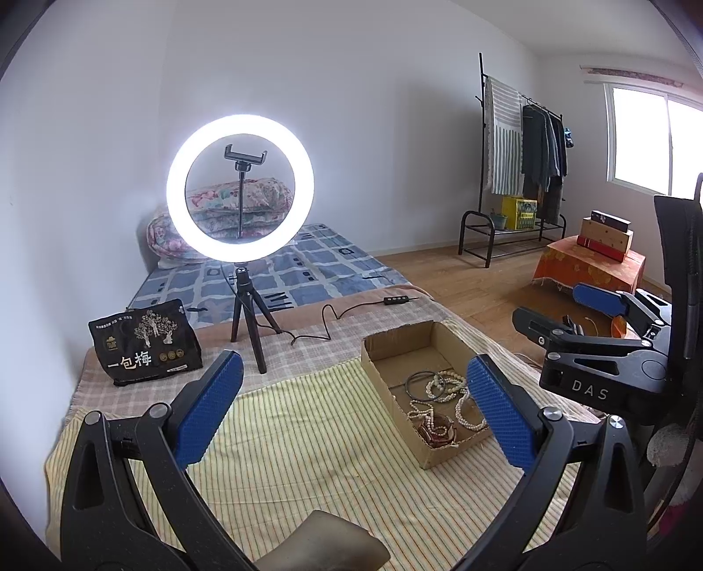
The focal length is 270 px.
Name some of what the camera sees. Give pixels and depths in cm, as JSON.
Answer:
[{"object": "box", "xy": [395, 343], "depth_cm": 51.1}, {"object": "jewelry", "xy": [439, 391], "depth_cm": 42.2}]

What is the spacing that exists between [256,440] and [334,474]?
0.128 metres

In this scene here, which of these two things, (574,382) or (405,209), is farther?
(405,209)

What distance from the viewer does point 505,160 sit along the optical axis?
172.1 centimetres

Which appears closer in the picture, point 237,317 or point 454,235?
point 237,317

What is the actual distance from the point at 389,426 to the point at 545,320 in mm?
314

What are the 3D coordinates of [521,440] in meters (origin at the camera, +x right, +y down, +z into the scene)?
(0.055, 0.053, 0.064)

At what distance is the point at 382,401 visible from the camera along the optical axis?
0.417m

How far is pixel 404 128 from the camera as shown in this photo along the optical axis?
175.3 centimetres

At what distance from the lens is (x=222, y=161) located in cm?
139.2

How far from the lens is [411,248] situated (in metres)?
2.179

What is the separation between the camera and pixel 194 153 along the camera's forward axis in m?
0.342

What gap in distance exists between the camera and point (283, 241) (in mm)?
476

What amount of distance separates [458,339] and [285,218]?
38.3cm

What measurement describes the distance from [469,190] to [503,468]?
2328mm

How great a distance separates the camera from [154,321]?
418 millimetres

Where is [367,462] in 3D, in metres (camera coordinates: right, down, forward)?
(0.020, 0.256, 0.312)

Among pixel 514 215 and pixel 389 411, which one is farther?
pixel 514 215
